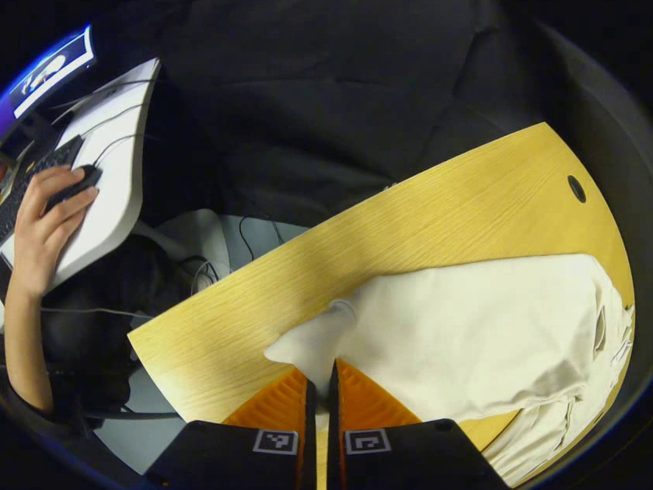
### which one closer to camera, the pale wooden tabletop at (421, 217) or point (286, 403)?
Point (286, 403)

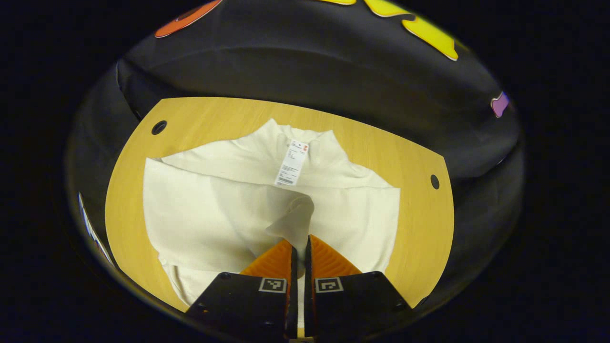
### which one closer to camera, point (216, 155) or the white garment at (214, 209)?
The white garment at (214, 209)

